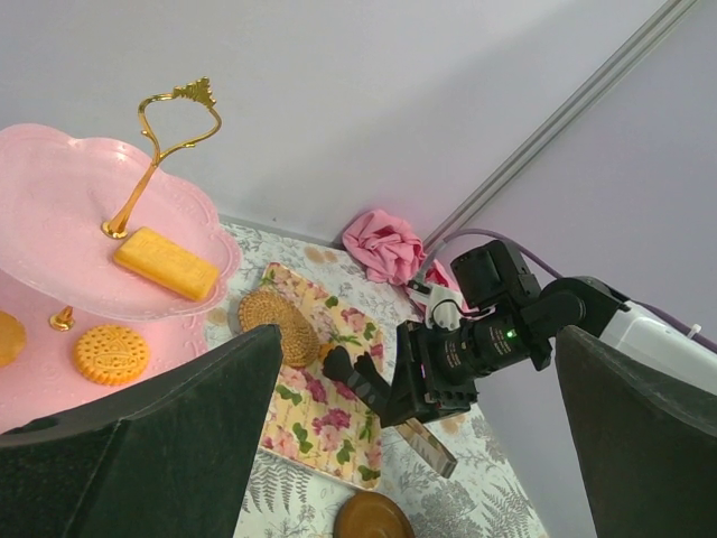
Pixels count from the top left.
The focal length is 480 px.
If the gripper's lateral error is its position minus the orange biscuit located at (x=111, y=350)'s, with rightward positive in the camera view, is that error positive or negative?
Answer: positive
To keep clear of the orange biscuit, which way should the gripper head, right or left, from the camera's view?
Answer: right
